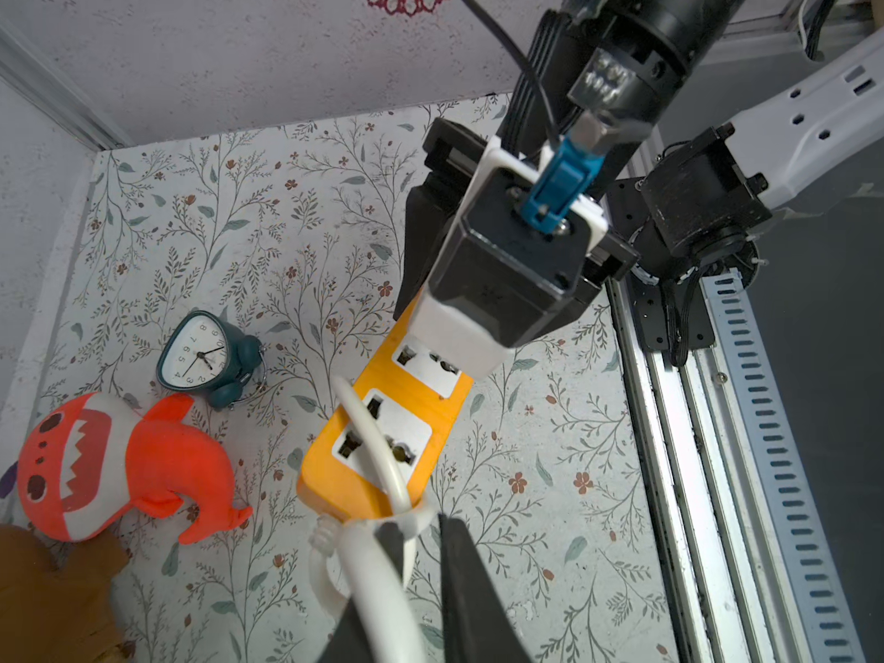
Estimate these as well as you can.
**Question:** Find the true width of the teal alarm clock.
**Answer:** 9.6 centimeters

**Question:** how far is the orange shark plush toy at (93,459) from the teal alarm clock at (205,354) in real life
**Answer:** 12.5 centimeters

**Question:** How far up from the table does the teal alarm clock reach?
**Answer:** 5.3 centimeters

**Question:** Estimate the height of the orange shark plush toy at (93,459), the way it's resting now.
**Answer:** 9.3 centimeters

